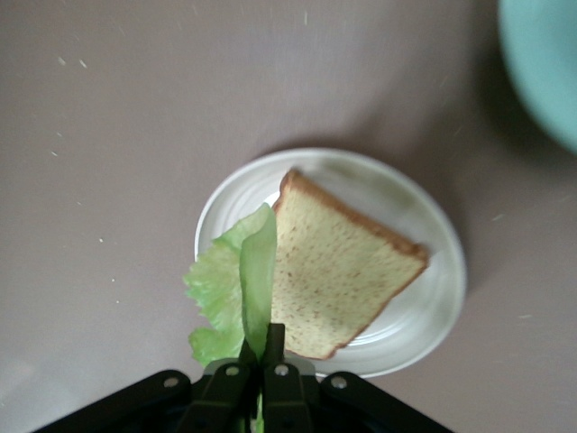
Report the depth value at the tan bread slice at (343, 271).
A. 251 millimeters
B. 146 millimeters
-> A
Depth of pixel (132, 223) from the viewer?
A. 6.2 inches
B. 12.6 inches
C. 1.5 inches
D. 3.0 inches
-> B
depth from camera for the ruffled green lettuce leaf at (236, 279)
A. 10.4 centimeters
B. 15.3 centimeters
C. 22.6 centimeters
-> B
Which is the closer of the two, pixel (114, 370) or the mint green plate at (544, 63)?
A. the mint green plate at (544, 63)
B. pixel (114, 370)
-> A
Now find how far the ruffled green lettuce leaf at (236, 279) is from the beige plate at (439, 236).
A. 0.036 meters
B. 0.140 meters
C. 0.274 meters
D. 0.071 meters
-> B
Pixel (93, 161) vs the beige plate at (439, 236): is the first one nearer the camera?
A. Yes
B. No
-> B
